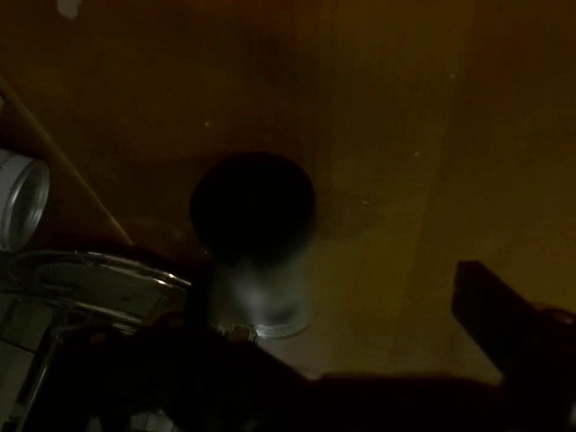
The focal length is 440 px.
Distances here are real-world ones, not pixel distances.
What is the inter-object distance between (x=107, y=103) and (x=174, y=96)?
0.027 m

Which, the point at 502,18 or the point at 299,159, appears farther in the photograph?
the point at 299,159

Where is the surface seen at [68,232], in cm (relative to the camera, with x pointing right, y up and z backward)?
(-12.5, -0.9, -24.3)

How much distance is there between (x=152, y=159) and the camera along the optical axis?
17.7 centimetres

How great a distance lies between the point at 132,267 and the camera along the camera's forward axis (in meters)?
0.238

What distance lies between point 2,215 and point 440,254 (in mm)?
185

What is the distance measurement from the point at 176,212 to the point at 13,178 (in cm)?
7.0

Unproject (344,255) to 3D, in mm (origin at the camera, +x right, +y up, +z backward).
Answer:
(28, -20, -220)

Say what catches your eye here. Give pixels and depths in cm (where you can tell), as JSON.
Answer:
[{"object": "wire rack", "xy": [108, 260]}, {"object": "wooden tabletop", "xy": [380, 120], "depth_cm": 14.3}, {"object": "dark-capped spice bottle", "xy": [257, 258], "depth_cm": 15.2}]

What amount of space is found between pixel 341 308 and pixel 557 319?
0.531 ft

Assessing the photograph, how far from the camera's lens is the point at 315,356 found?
368 millimetres

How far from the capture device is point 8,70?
0.479 ft

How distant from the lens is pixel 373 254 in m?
0.215

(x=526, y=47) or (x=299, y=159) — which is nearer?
(x=526, y=47)

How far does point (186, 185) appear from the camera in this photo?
0.621ft

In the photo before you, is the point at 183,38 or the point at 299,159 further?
the point at 299,159

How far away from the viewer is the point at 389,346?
0.319 meters

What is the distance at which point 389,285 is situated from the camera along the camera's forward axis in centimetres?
23.9
